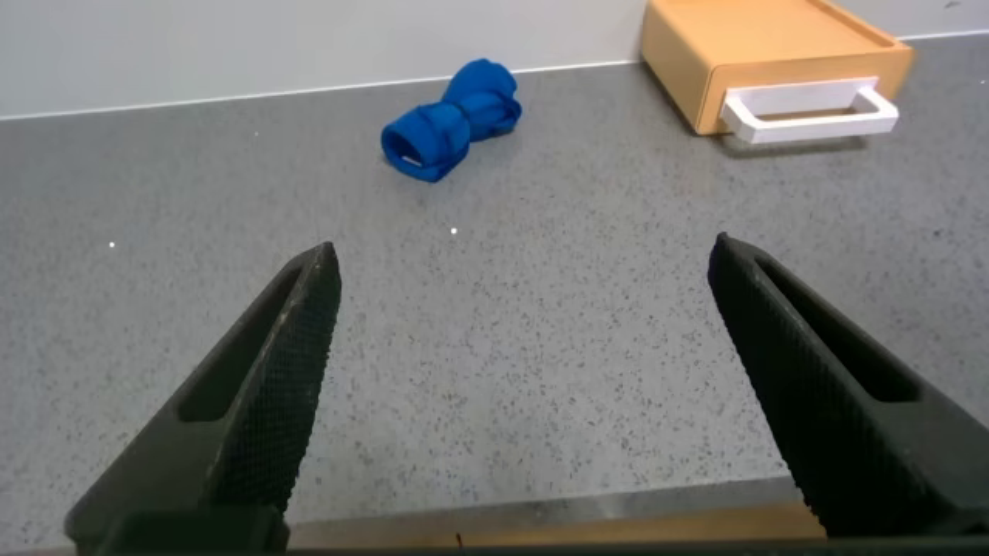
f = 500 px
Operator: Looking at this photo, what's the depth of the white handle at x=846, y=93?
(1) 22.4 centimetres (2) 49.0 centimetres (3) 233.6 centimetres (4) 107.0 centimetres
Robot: (2) 49.0 centimetres
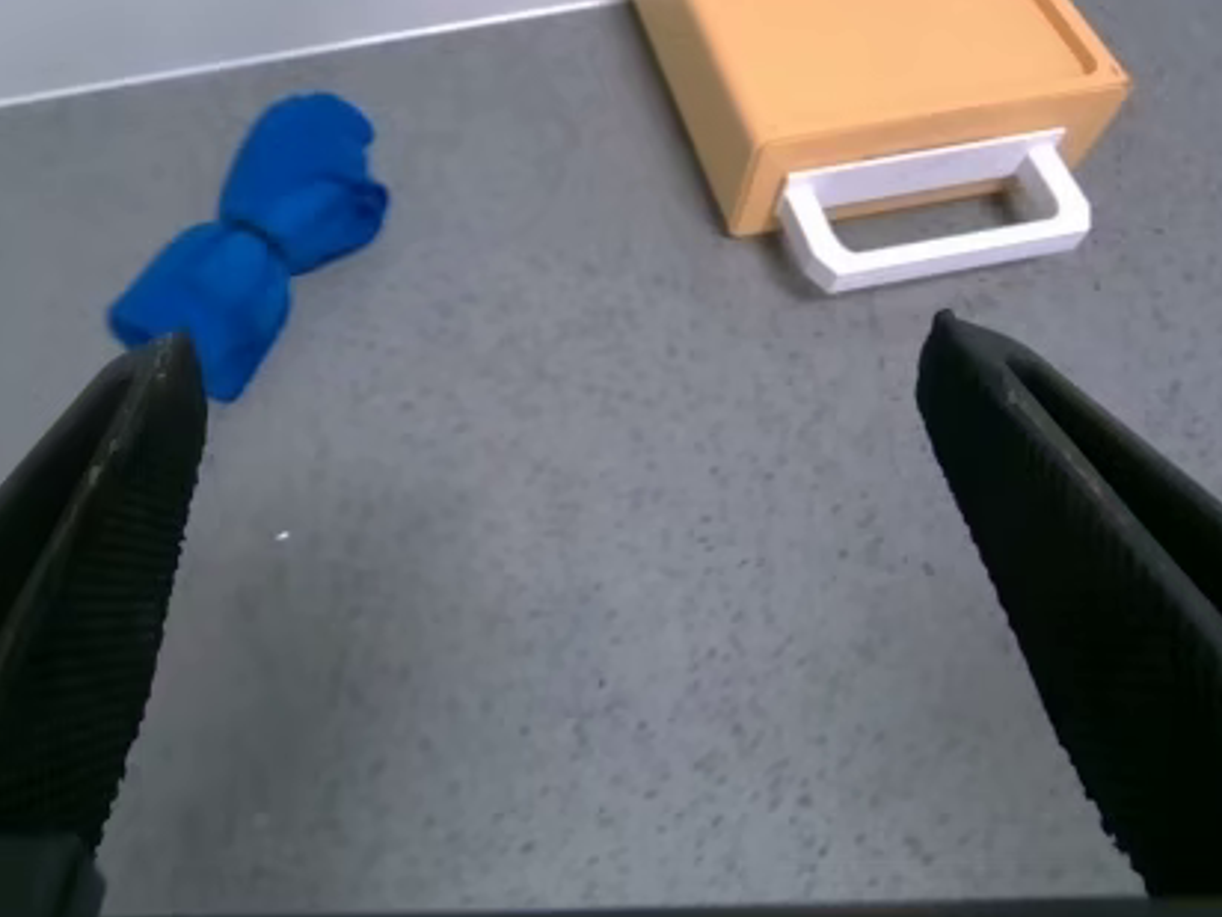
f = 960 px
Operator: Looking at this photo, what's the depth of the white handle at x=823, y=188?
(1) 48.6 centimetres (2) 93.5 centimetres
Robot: (1) 48.6 centimetres
